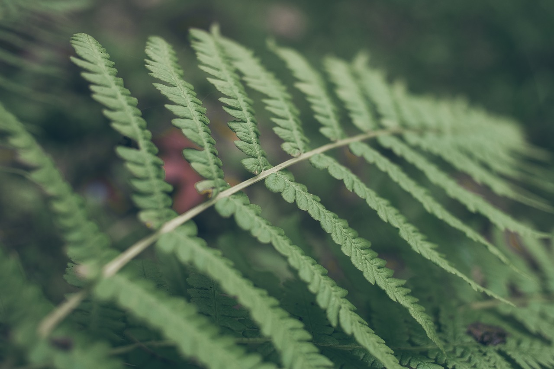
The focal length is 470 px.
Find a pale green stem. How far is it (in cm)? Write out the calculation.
Location: (188, 216)
Endpoints: (38, 330), (398, 128)
Size in the image = √((398 − 38)² + (330 − 128)²) = 413 px
Actual size ≈ 17.0 cm
Distance = focal length × actual size ÷ size in the image = 470 × 17.0 ÷ 413 = 19.3 cm
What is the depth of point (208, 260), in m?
0.198
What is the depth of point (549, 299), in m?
0.308
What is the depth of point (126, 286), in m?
0.183
